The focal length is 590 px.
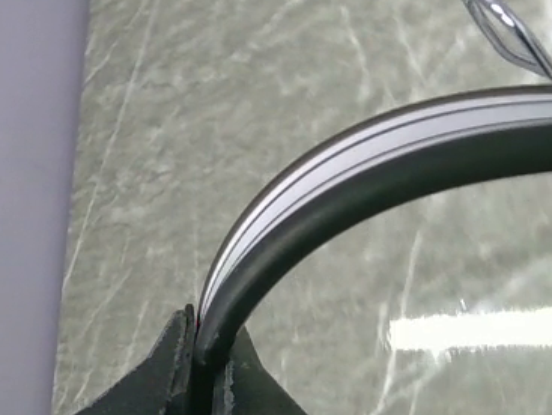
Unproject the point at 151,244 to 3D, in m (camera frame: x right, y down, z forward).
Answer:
(-0.113, 0.034, 0.528)

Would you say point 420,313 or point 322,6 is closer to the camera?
point 420,313

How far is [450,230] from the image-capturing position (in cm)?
36.8

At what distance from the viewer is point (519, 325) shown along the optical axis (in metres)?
0.330

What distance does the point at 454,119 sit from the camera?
0.105 meters

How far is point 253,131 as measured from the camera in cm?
48.8

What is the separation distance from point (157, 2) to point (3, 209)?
262 mm

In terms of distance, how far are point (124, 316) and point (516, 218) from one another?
34.2 centimetres

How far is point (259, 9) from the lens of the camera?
521 mm

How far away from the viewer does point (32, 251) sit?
0.587 meters

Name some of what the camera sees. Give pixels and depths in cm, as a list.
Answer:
- striped headband (391, 149): 10.3 cm

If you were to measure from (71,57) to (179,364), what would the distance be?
0.644 metres

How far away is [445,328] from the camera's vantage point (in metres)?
0.352

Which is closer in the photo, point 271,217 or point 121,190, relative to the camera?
point 271,217

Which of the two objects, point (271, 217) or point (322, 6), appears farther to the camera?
point (322, 6)

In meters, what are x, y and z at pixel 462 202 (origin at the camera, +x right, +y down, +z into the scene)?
(0.113, -0.003, 0.368)

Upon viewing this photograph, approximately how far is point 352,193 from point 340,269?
1.017 ft

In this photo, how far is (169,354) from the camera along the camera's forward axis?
0.370 feet
